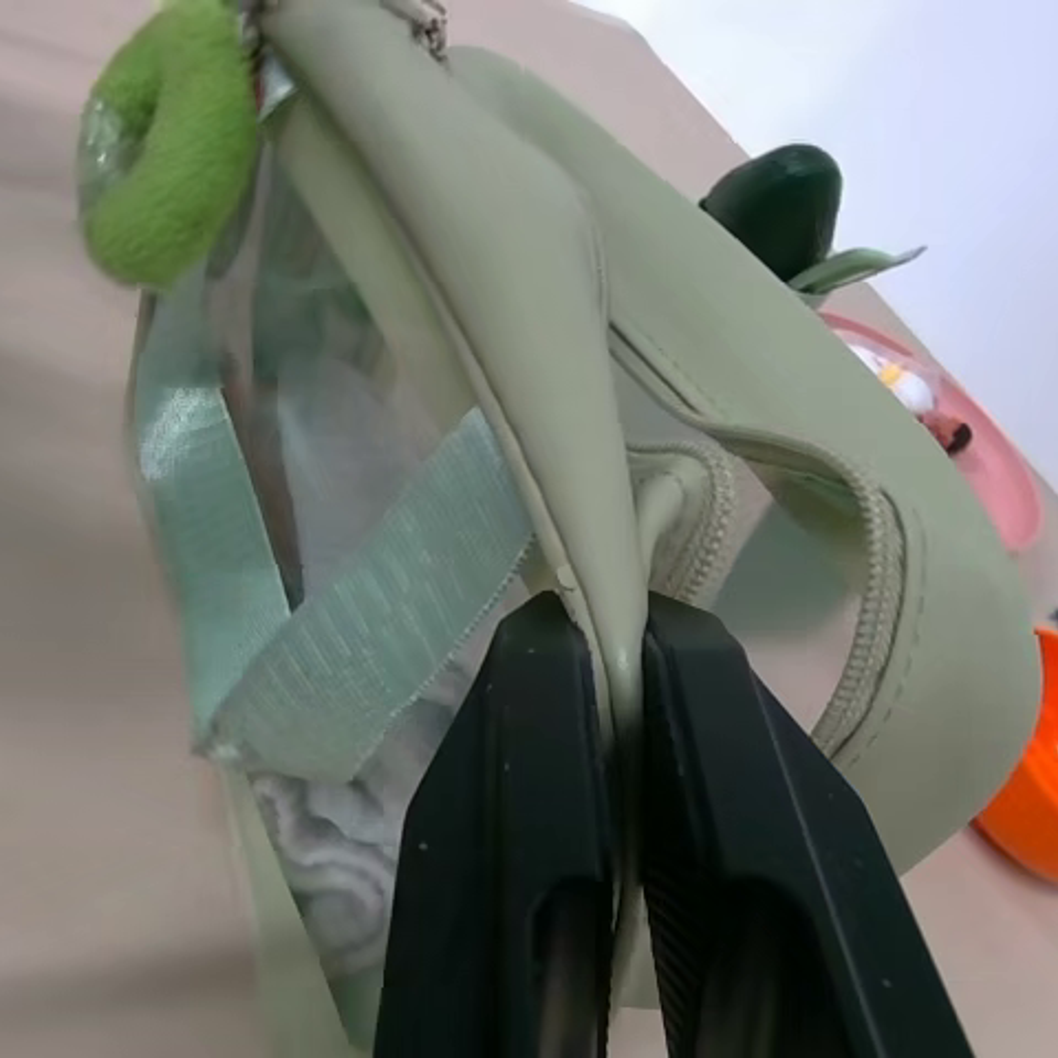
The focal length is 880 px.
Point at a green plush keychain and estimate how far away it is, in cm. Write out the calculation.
Position in the image: (168, 133)
Edges: (80, 144), (256, 144)
Size in the image = 256 - 80 = 176 px
Real size ~ 3.5 cm
Depth = focal length * real size / size in the image = 880 * 3.5 / 176 = 17.5 cm
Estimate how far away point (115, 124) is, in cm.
16.2
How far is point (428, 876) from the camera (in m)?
0.062
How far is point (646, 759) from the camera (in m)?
0.075
